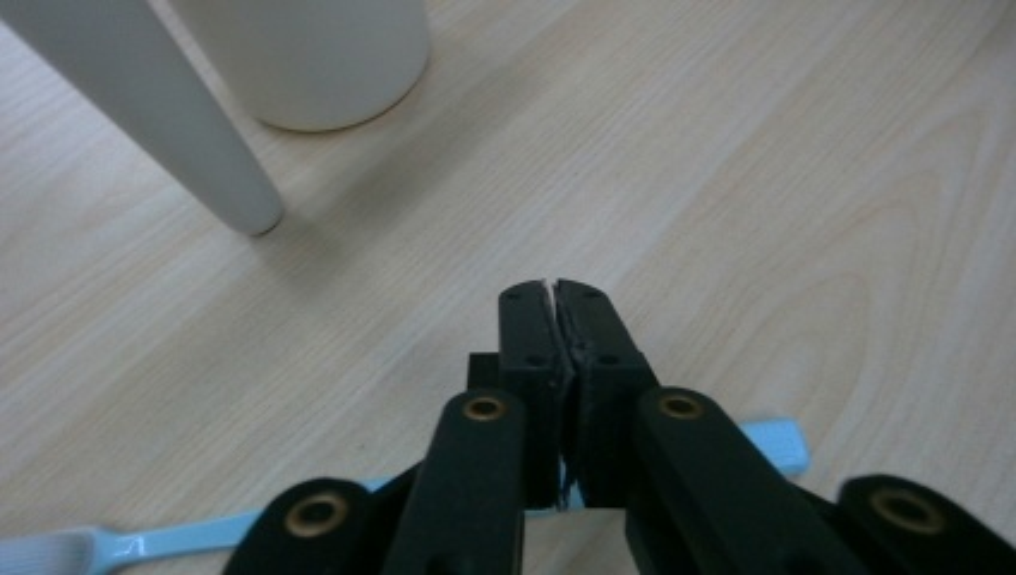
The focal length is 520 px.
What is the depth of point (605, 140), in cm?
16.0
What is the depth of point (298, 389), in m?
0.13
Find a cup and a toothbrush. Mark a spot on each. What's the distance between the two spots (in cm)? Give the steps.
Cup: at (319, 61), depth ≈ 14.0 cm
Toothbrush: at (87, 549), depth ≈ 11.7 cm
Difference across the image ≈ 12.9 cm
Depth difference = 14.0 − 11.7 = 2.3 cm
Straight-line distance = √(difference across the image² + depth difference²) = √(12.9² + 2.3²) = 13.1 cm
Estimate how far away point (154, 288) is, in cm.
14.8
